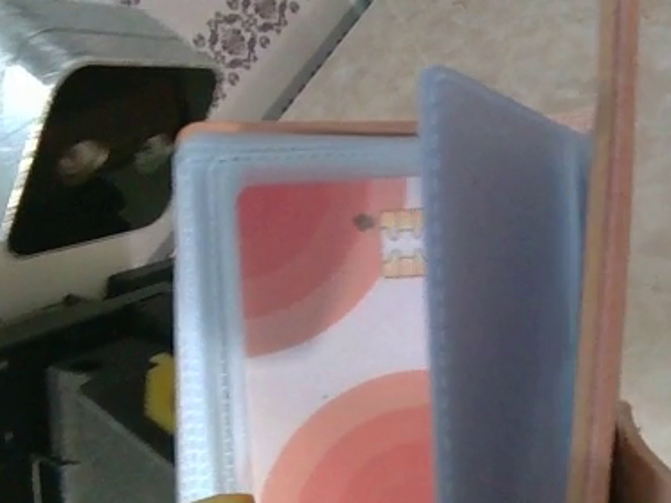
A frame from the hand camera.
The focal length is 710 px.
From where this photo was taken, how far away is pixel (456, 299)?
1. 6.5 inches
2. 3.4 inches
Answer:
2
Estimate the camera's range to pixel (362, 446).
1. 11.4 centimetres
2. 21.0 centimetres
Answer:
1
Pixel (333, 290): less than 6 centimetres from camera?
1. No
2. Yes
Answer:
1
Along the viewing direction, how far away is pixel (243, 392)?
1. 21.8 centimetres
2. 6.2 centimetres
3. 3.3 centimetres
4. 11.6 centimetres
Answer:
4
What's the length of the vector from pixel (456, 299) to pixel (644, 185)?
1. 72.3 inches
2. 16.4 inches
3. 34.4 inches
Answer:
2
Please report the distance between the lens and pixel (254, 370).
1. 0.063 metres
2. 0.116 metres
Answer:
2
